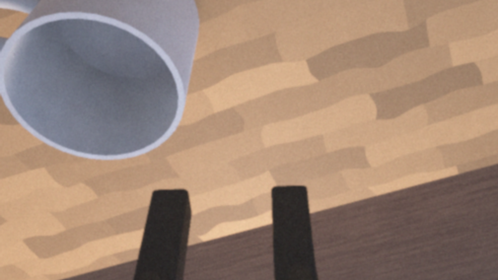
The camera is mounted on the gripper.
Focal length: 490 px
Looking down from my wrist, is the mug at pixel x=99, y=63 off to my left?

yep

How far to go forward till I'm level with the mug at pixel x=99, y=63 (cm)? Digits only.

16.8

